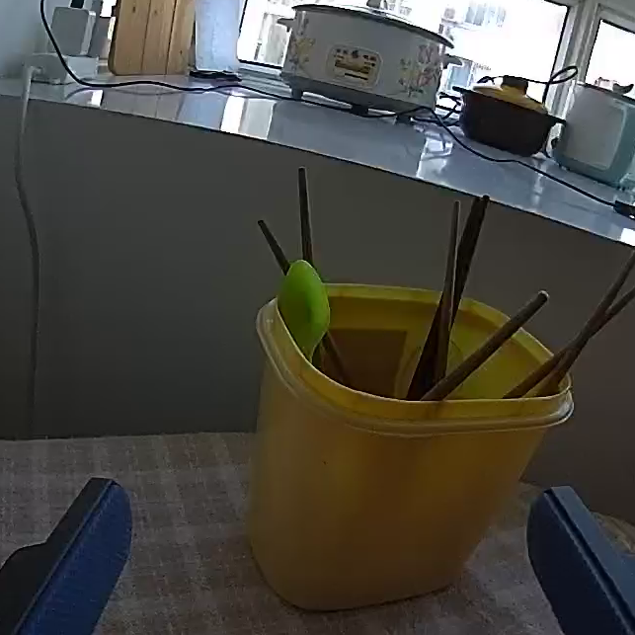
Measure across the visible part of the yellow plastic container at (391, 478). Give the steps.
Physical size ≈ 16.7 cm
Opposite edges: (403, 599), (419, 288)
Size in the image = √((419 − 403)² + (599 − 288)²) = 311 px
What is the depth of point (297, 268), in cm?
28.5
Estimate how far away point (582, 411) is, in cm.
46.1
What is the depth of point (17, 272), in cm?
48.5
